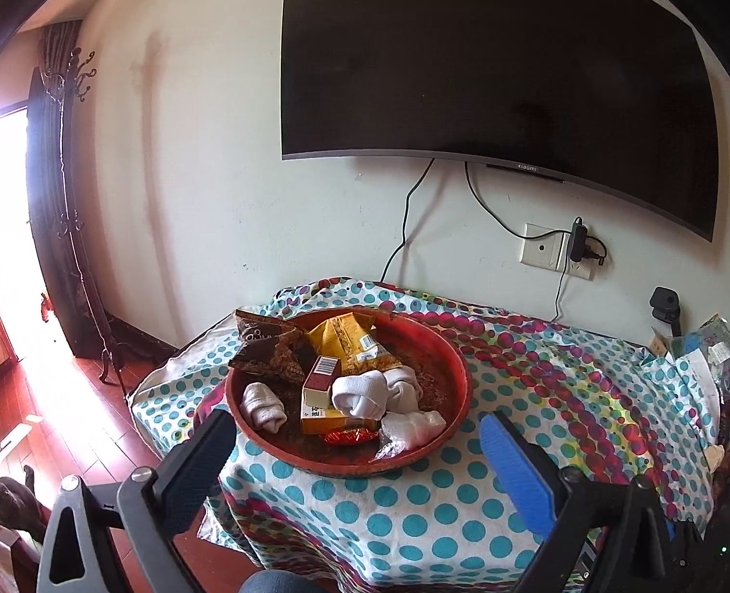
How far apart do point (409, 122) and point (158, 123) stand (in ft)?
3.185

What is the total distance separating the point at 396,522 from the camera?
22.2 cm

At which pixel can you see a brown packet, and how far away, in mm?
(266,349), 370 mm

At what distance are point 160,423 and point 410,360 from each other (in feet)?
1.700

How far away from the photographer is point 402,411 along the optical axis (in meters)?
0.332

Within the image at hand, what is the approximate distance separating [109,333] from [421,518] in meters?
1.495

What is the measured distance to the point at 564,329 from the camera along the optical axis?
552mm

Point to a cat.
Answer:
(14, 501)

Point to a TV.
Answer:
[498,80]

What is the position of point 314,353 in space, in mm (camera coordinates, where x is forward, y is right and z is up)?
(437, -75, -85)

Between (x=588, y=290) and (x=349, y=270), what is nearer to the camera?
(x=588, y=290)

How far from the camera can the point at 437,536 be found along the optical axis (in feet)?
0.676

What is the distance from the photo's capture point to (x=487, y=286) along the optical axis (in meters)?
0.627

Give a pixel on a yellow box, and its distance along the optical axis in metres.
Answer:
(326, 419), 0.312 metres

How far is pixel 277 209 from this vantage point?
0.750m

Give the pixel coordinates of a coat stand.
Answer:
[72, 206]

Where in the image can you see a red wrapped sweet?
(350, 437)

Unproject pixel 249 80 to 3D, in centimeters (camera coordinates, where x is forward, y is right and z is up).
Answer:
(61.6, -30.8, 60.7)

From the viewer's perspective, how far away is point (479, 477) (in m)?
0.266

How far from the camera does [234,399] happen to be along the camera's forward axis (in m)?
0.318

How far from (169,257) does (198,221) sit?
28.4 centimetres

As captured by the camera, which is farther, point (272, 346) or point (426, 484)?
point (272, 346)

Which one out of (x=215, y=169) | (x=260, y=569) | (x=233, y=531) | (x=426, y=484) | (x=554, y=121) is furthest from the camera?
(x=215, y=169)
